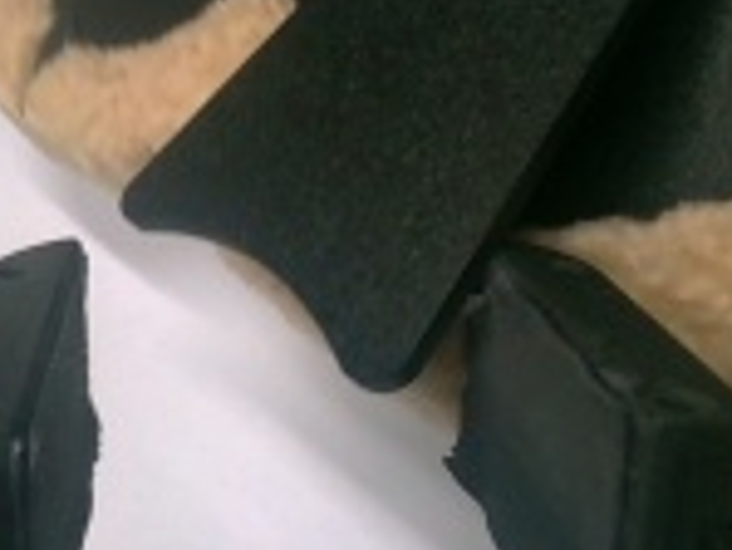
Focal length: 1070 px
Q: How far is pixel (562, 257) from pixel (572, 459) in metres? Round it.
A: 0.02
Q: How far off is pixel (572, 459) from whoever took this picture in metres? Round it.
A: 0.08
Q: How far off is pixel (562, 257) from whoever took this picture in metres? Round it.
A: 0.10
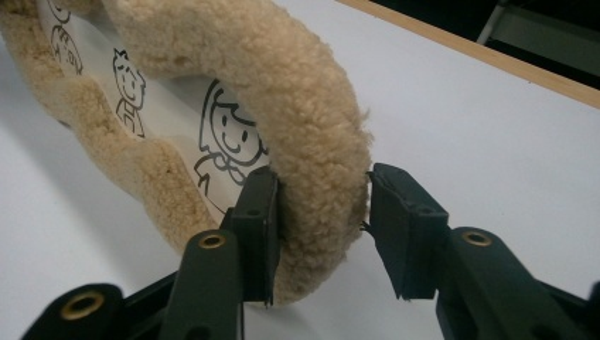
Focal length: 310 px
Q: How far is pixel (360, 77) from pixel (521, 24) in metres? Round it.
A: 1.41
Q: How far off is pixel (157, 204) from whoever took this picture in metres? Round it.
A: 0.16
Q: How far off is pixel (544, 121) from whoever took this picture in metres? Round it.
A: 0.30
